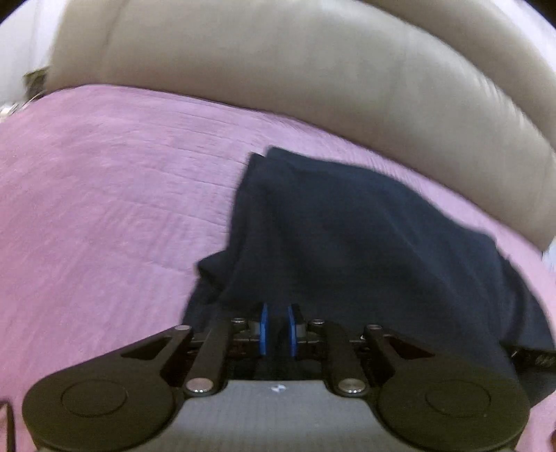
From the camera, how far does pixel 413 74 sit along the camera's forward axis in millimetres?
412

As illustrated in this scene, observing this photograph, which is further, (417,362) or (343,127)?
(343,127)

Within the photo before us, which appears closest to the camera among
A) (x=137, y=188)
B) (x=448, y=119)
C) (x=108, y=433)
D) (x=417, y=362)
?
(x=108, y=433)

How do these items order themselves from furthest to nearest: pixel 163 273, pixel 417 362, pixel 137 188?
1. pixel 137 188
2. pixel 163 273
3. pixel 417 362

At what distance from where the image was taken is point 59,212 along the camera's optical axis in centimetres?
18.5

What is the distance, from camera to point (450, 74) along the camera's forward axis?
0.400 m

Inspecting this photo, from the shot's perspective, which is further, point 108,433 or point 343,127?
point 343,127

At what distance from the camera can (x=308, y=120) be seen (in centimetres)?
49.6

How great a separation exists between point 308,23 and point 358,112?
0.218 m

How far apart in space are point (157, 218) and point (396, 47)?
21.58 inches

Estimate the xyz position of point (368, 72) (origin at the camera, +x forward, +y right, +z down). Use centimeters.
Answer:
(42.1, 17.7, -34.3)

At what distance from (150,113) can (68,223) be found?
26.7 centimetres

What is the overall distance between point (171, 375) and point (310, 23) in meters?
0.571

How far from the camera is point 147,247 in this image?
7.67 inches

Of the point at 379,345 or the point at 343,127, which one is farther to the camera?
the point at 343,127

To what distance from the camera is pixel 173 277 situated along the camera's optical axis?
0.182 m

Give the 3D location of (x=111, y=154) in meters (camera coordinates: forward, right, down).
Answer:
(0.260, -0.210, -0.109)

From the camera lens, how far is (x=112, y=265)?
0.565 ft

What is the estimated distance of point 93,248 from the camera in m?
0.175

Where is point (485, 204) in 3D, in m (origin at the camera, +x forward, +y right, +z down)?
(0.561, 0.580, -0.108)

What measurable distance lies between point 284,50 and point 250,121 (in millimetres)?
174

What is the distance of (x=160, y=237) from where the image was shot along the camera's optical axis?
0.204 metres

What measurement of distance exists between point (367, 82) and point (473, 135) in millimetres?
301
